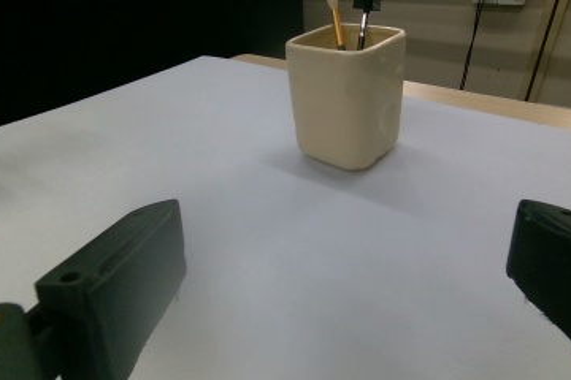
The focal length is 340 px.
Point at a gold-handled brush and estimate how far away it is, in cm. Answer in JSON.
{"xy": [340, 35], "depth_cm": 31.6}
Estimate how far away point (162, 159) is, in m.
0.37
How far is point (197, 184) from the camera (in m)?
0.32
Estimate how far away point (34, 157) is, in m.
0.39
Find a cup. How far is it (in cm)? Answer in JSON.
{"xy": [346, 83], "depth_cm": 26.0}
